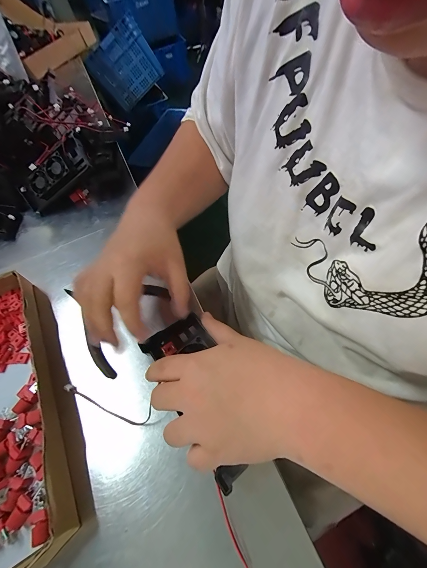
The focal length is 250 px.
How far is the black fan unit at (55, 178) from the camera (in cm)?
42.9
